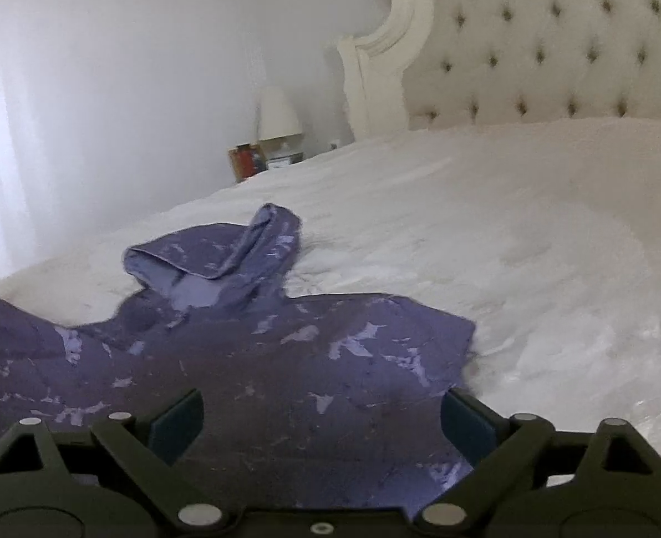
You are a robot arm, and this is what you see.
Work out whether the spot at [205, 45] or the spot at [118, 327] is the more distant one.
The spot at [205, 45]
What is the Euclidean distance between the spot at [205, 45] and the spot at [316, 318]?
1687 mm
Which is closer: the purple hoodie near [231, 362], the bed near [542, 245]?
The purple hoodie
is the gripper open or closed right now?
open
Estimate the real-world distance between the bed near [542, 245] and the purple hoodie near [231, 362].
325 mm
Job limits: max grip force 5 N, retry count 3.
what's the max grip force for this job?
The max grip force is 5 N.
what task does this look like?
folding or handling clothing
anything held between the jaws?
nothing clearly gripped
